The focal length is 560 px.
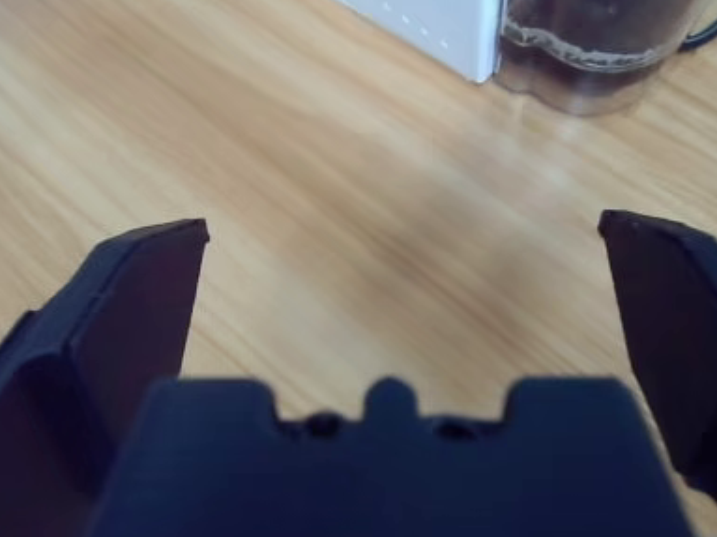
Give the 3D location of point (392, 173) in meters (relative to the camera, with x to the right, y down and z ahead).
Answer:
(0.017, -0.047, 0.272)

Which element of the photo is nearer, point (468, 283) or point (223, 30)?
point (468, 283)

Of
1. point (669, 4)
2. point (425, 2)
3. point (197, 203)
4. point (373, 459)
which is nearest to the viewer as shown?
point (373, 459)

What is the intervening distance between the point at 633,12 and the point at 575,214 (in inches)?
3.64

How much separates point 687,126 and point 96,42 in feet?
1.036

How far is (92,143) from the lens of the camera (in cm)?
30.3

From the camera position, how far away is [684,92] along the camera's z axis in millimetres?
254

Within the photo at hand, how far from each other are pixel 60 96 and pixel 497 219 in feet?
0.812

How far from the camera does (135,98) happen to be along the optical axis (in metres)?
0.305

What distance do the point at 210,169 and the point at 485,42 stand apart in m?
0.149

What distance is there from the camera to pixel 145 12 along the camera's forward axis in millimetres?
316

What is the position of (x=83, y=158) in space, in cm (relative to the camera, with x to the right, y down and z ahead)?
(-14.6, -5.9, 30.2)

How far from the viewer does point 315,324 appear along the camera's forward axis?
263mm

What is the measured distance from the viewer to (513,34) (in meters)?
0.225

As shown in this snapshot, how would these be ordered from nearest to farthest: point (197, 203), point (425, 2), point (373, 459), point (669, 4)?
point (373, 459) < point (669, 4) < point (425, 2) < point (197, 203)

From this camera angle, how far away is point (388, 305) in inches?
10.18

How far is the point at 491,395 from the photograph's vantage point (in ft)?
0.796

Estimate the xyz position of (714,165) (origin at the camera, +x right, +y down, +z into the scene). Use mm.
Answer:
(163, -47, 245)

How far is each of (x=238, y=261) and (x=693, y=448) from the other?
0.223m

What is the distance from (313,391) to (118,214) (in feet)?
0.451

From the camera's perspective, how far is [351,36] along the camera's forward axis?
0.954 ft

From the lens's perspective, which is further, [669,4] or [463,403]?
[463,403]

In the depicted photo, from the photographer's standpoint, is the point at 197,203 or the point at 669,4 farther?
the point at 197,203
